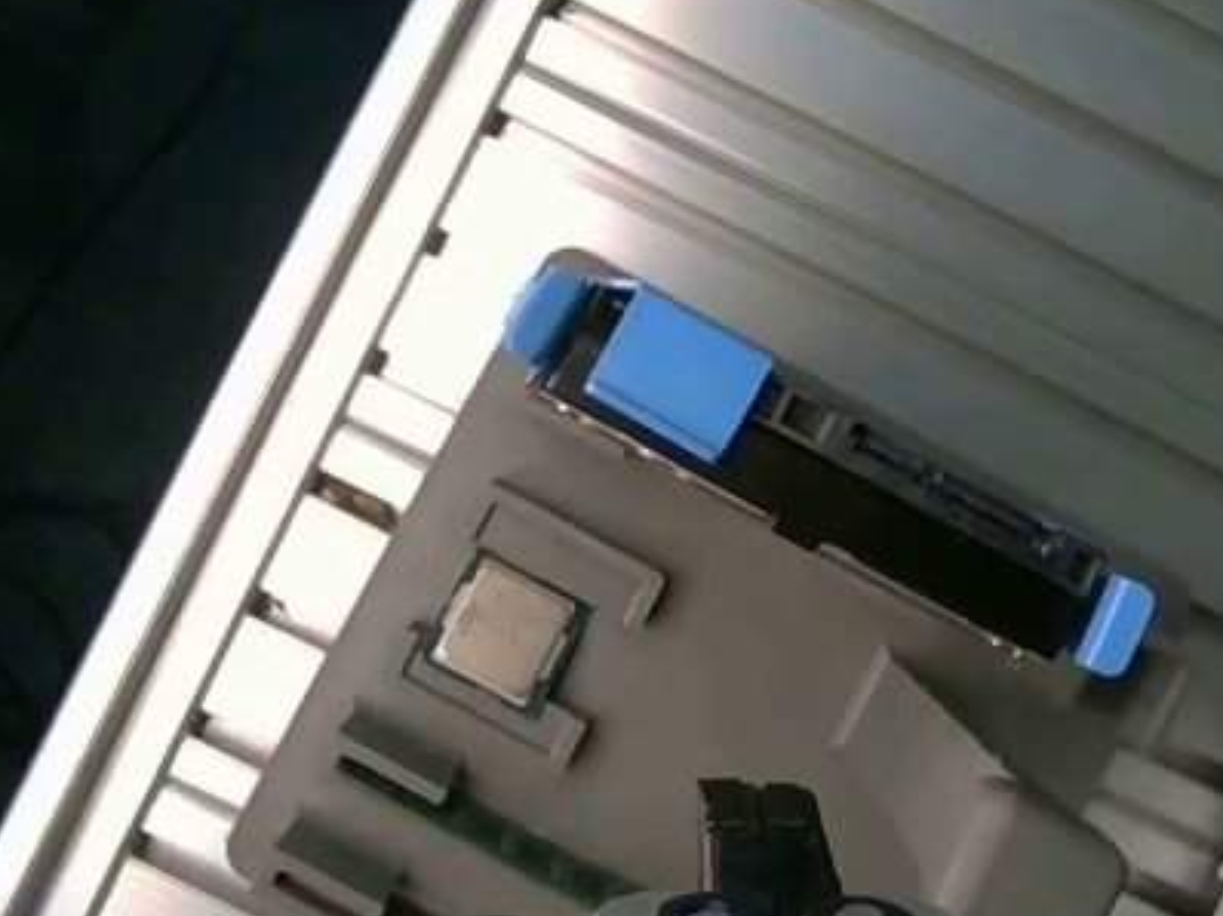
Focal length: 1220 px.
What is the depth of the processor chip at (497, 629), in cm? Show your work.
Physical size ≈ 3.5 cm
Opposite edges: (450, 606), (560, 661)
Size in pixels = √((560 - 450)² + (661 - 606)²) = 123 px
Depth = focal length × physical size / size in pixels = 1220 × 3.5 / 123 = 34.7 cm
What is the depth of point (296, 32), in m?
1.198
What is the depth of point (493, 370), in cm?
35.7
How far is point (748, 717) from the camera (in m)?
0.355
